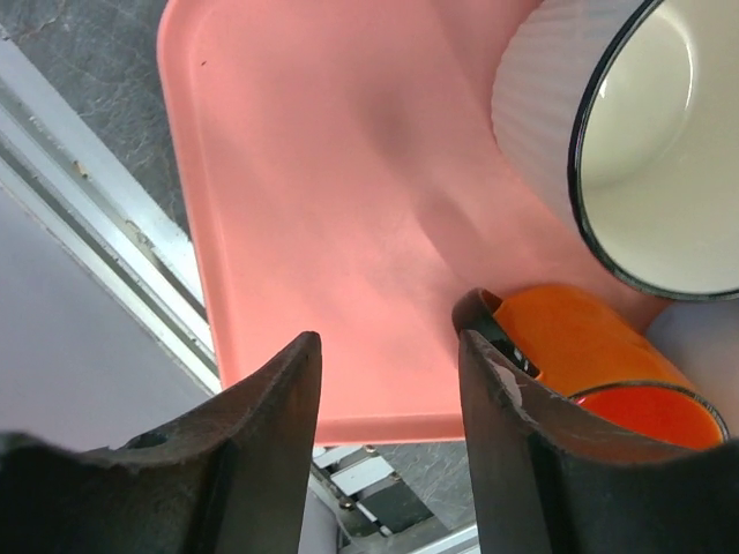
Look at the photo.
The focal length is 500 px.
Operator: Looking at this photo, what's the depth of pixel column 523, row 493?
Robot: The camera is 74 millimeters from pixel column 523, row 493.
Operator: Estimate how far from the lens pixel column 134, row 219 is.
Robot: Roughly 238 millimeters.
Operator: What's the depth to pixel column 483, row 369?
Robot: 109 millimeters.
Operator: i need the depth for pixel column 651, row 256
Robot: That's 138 millimeters.
Operator: depth of pixel column 222, row 489
Robot: 65 millimeters or so.
